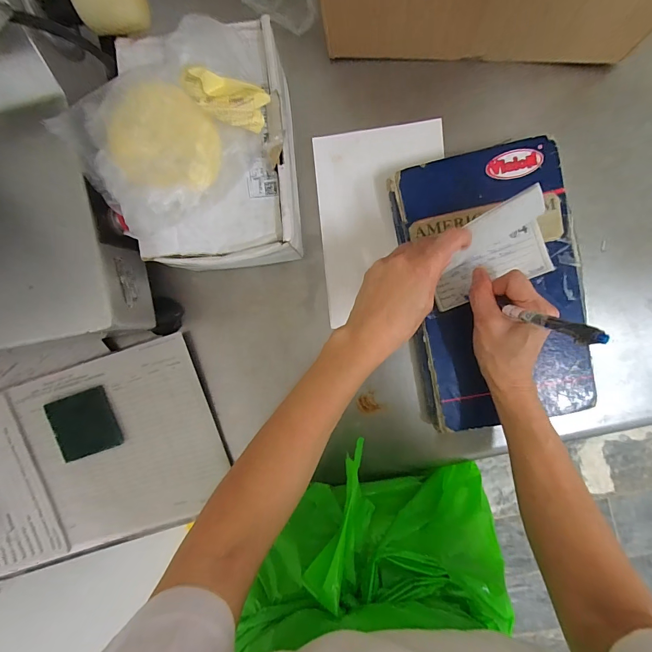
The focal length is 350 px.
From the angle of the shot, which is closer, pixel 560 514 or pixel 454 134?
pixel 560 514

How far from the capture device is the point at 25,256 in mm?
578

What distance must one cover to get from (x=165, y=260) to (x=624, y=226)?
1.537ft

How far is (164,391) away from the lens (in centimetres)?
41.0

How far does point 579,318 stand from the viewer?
1.146 ft

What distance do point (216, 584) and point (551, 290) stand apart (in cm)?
38.1

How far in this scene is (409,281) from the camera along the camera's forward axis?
285mm

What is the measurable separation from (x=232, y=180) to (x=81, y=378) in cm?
30.6

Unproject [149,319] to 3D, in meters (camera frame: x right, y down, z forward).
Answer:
(-0.188, -0.007, 0.372)

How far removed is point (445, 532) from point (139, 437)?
0.357 metres

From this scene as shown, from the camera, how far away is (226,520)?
0.771 ft

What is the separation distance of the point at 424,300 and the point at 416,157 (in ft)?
0.602

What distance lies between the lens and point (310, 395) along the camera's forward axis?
0.281 meters

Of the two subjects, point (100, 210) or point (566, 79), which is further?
point (566, 79)

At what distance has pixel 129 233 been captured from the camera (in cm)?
28.3

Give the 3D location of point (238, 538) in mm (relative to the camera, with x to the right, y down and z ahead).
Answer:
(-60, 144, 237)

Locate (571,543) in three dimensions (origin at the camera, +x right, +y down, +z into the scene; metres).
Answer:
(0.193, 0.171, 0.274)

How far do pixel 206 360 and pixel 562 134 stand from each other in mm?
465

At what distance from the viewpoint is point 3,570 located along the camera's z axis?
455mm

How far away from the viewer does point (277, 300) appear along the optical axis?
40.6 centimetres

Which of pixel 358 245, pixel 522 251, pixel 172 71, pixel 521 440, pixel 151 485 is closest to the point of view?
pixel 172 71

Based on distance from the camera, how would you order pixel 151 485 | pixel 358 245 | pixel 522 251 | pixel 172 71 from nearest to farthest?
pixel 172 71, pixel 522 251, pixel 358 245, pixel 151 485

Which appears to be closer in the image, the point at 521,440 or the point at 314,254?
the point at 521,440
